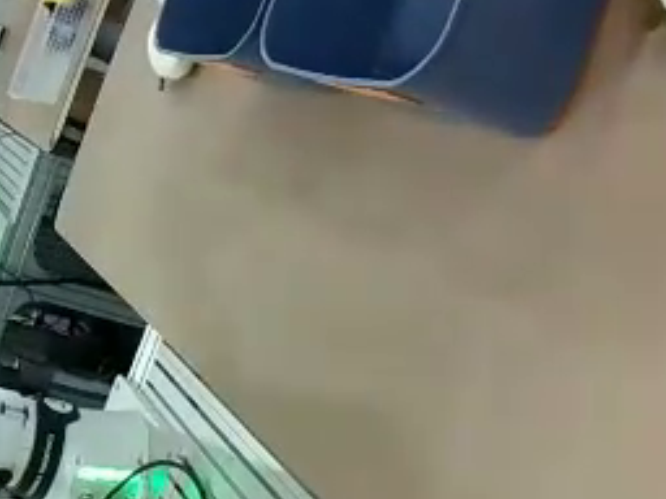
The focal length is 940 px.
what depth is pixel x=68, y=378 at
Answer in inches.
99.1 in
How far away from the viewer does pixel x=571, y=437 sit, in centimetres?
42.5 cm
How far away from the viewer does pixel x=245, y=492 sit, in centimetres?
88.7 cm
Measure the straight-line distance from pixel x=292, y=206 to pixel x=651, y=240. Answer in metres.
0.326 m
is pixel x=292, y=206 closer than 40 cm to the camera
no
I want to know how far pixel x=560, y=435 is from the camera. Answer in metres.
0.430 m
